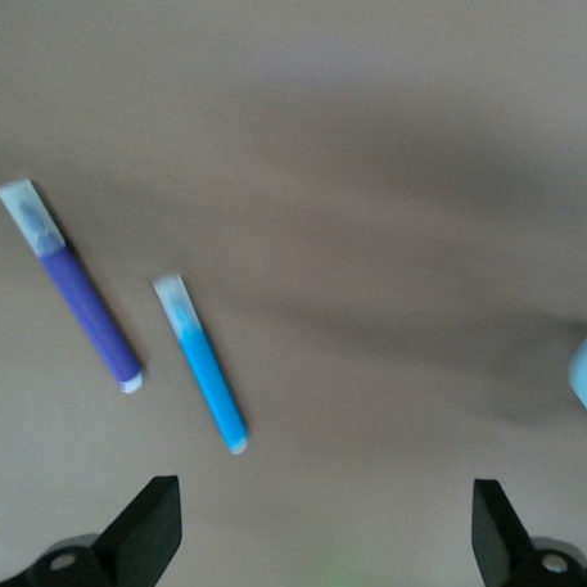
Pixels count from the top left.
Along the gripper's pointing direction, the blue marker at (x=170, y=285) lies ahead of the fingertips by 12.6 cm.
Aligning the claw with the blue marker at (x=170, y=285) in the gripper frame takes 9.9 cm left and 6.0 cm up.
